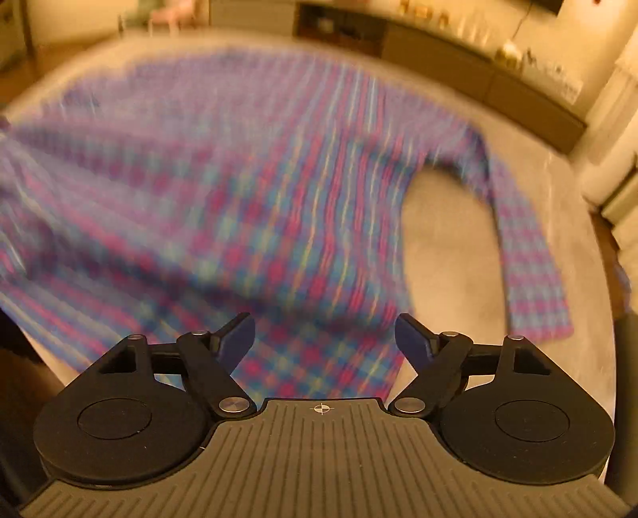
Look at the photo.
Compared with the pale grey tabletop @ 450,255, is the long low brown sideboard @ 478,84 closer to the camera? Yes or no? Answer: no
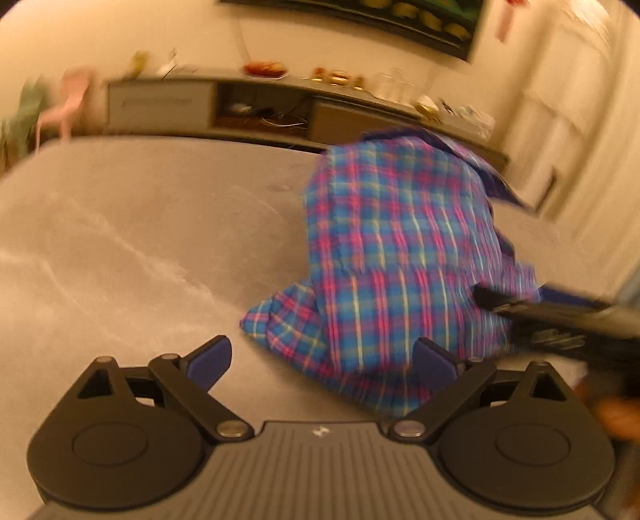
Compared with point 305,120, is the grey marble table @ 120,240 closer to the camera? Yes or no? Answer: yes
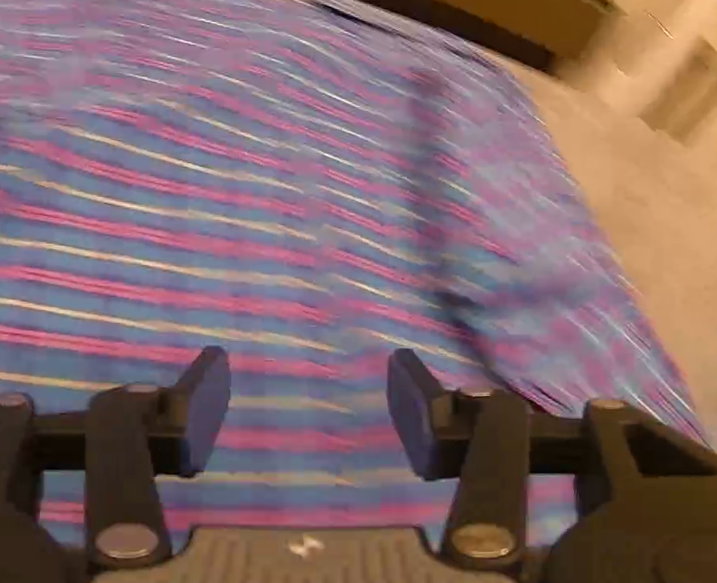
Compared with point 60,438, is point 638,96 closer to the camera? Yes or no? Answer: no
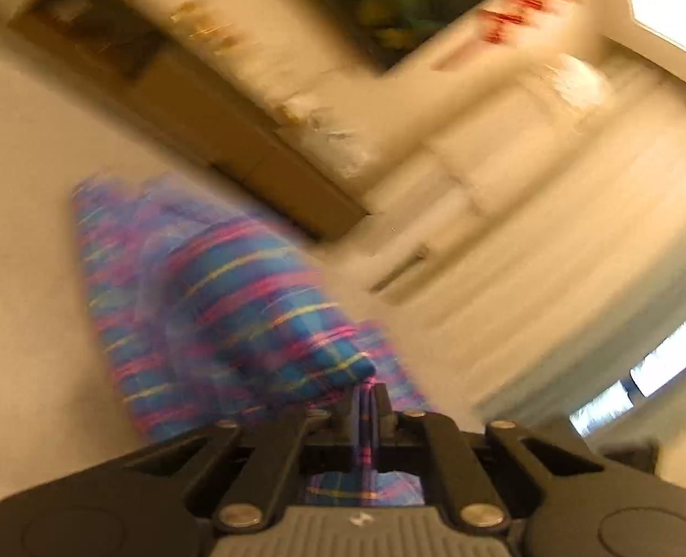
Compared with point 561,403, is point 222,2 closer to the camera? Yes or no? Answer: yes
